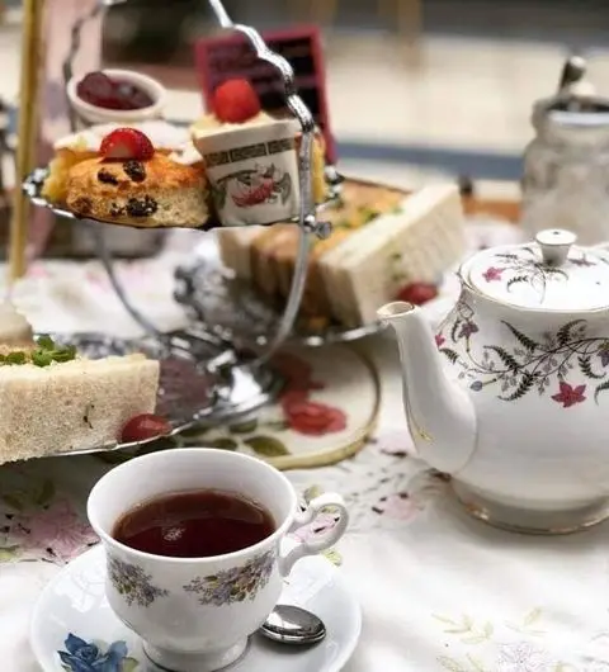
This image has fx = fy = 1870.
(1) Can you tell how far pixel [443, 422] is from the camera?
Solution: 84.4 centimetres
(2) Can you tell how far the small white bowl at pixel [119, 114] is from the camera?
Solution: 95.1 centimetres
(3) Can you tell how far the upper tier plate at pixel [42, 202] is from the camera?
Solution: 93.1 centimetres
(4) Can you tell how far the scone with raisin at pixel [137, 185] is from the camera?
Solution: 88.8 centimetres
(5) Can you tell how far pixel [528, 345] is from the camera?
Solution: 84.2 centimetres
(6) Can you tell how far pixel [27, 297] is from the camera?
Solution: 106.4 centimetres
